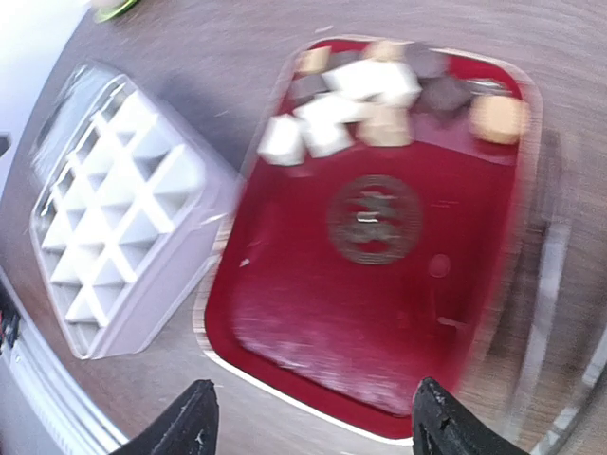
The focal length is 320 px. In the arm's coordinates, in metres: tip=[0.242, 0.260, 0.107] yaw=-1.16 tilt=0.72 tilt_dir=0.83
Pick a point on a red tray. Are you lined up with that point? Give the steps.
Red tray: pixel (342, 329)
Spot straight below the gripper: (366, 351)
Error right in the image ≈ -0.015 m
Error up in the image ≈ 0.014 m
Image right, in the arm's axes = (cos(yaw), sin(yaw)) = (cos(-1.16), sin(-1.16)) = (0.399, -0.917)
Image up, in the arm's axes = (-sin(yaw), cos(yaw)) = (0.917, 0.399)
Move = error right · image right + error up · image up = -0.015 · (0.399, -0.917) + 0.014 · (0.917, 0.399) = (0.007, 0.019) m
New position = tip + move = (0.242, 0.260) + (0.007, 0.019) = (0.249, 0.279) m
Distance to move = √(0.007² + 0.019²) = 0.02025 m
Lined up (within 0.02 m)? 0.02025 ≥ 0.02, so no
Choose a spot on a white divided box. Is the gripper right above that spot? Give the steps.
White divided box: pixel (142, 212)
Spot straight below the gripper: (366, 351)
Error right in the image ≈ -0.138 m
Error up in the image ≈ 0.089 m
Image right, in the arm's axes = (cos(yaw), sin(yaw)) = (cos(-1.16), sin(-1.16)) = (0.399, -0.917)
Image up, in the arm's axes = (-sin(yaw), cos(yaw)) = (0.917, 0.399)
Move = error right · image right + error up · image up = -0.138 · (0.399, -0.917) + 0.089 · (0.917, 0.399) = (0.027, 0.162) m
New position = tip + move = (0.242, 0.260) + (0.027, 0.162) = (0.269, 0.422) m
Distance to move = √(0.027² + 0.162²) = 0.164 m
Lined up (within 0.02 m)? 0.164 ≥ 0.02, so no
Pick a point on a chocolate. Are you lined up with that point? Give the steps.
Chocolate: pixel (429, 63)
Spot straight below the gripper: (366, 351)
Error right in the image ≈ 0.056 m
Error up in the image ≈ 0.166 m
Image right, in the arm's axes = (cos(yaw), sin(yaw)) = (cos(-1.16), sin(-1.16)) = (0.399, -0.917)
Image up, in the arm's axes = (-sin(yaw), cos(yaw)) = (0.917, 0.399)
Move = error right · image right + error up · image up = 0.056 · (0.399, -0.917) + 0.166 · (0.917, 0.399) = (0.175, 0.015) m
New position = tip + move = (0.242, 0.260) + (0.175, 0.015) = (0.417, 0.275) m
Distance to move = √(0.175² + 0.015²) = 0.176 m
Lined up (within 0.02 m)? 0.176 ≥ 0.02, so no
